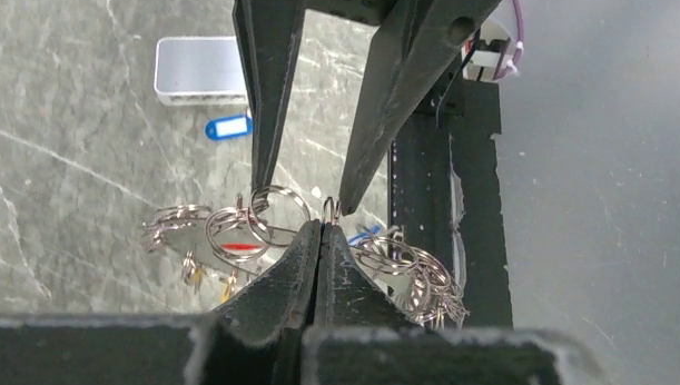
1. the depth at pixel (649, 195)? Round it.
Approx. 53 cm
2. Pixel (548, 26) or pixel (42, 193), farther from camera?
Pixel (548, 26)
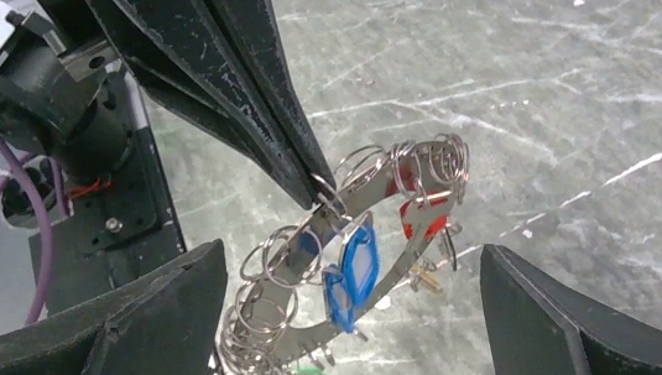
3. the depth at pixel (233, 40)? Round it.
Approx. 16 cm
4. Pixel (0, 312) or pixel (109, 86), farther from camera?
Pixel (109, 86)
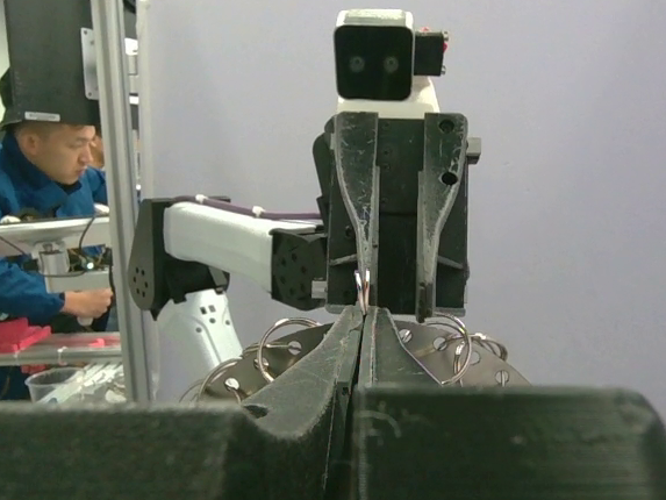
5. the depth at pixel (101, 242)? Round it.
Approx. 92 cm
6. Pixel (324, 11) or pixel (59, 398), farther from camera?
Pixel (59, 398)
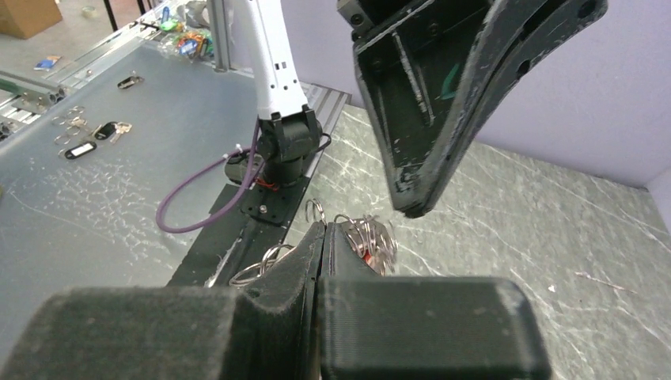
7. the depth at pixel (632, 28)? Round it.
Approx. 57 cm
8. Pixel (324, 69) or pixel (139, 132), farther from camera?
Pixel (324, 69)
